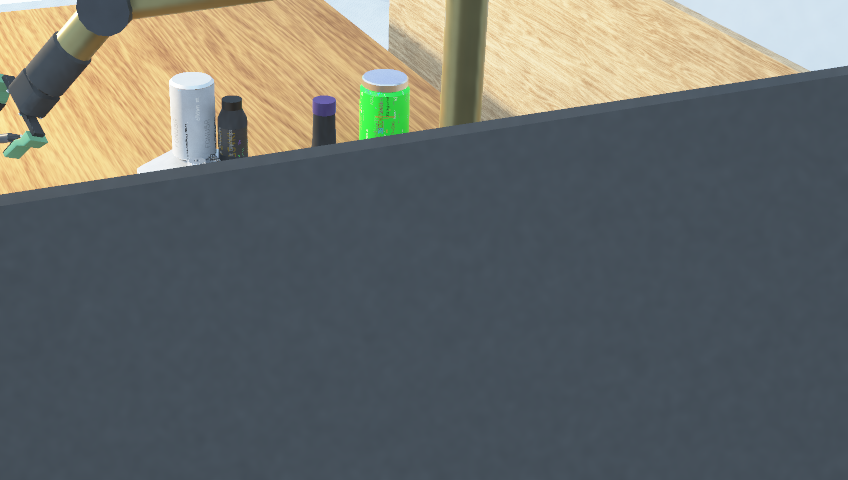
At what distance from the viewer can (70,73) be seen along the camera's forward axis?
5.065 feet

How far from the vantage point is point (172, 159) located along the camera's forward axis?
2145 millimetres

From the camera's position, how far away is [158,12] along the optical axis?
150.3 centimetres

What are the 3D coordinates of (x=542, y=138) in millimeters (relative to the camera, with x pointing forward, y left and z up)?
(1233, -102, 88)

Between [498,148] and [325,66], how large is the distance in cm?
163.4

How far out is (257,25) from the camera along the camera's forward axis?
118.65 inches

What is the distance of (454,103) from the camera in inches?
59.19

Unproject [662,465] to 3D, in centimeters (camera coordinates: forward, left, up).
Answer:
(148.3, -24.8, -23.5)

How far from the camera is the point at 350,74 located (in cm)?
277.4

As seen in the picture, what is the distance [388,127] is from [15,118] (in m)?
0.684

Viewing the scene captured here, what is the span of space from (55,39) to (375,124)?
88.7 centimetres

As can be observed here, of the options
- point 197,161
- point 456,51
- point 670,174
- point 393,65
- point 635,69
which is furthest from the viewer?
point 393,65

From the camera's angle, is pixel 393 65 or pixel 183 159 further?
pixel 393 65

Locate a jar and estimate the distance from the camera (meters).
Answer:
[384, 103], 2.341 meters

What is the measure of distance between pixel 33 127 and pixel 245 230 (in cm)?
52.4

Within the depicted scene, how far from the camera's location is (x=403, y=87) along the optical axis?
2.348m

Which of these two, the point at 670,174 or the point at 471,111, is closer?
the point at 670,174

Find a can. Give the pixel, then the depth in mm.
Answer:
(192, 115), 2101 mm

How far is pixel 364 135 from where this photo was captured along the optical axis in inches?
93.82
